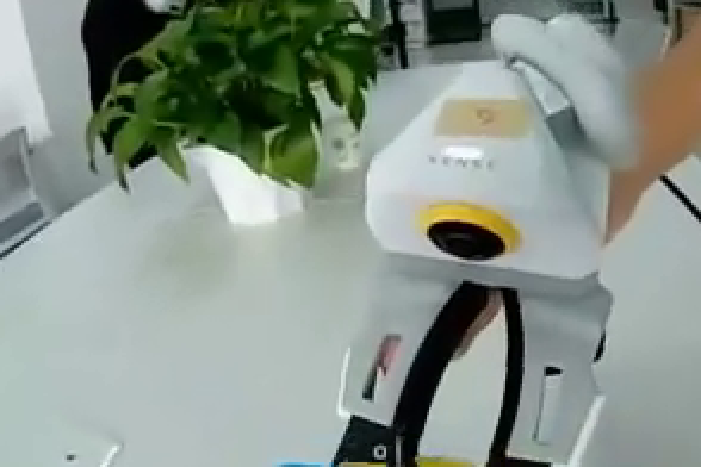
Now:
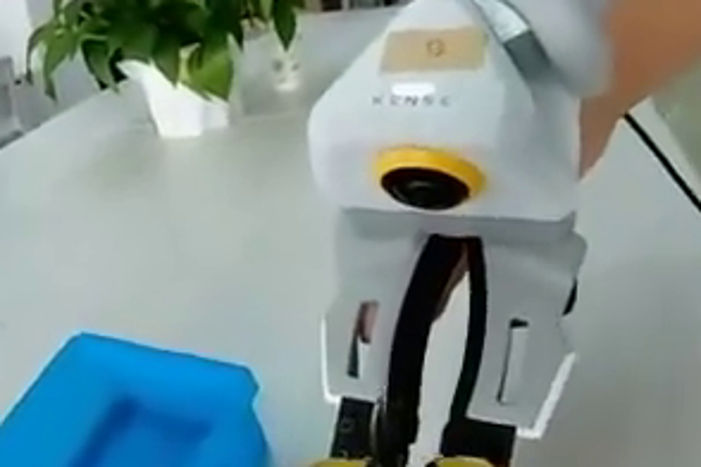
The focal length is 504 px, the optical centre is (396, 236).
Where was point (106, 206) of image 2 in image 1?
[199, 301]
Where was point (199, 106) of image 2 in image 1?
[274, 191]
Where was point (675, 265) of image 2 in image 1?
out of view
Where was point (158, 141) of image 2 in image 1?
[229, 228]
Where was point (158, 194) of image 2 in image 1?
[257, 288]
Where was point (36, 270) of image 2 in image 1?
[143, 376]
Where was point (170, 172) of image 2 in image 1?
[259, 263]
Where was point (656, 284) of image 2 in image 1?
out of view
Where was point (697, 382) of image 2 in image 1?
out of view
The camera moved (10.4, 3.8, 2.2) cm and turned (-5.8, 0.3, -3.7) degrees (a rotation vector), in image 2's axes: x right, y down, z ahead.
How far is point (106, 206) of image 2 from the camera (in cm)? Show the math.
In image 1: (199, 301)
Lens distortion: too large to triangulate
Estimated depth ≈ 49.4 cm
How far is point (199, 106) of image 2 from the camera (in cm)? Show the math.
In image 1: (274, 191)
Lens distortion: too large to triangulate
Estimated depth ≈ 62.4 cm
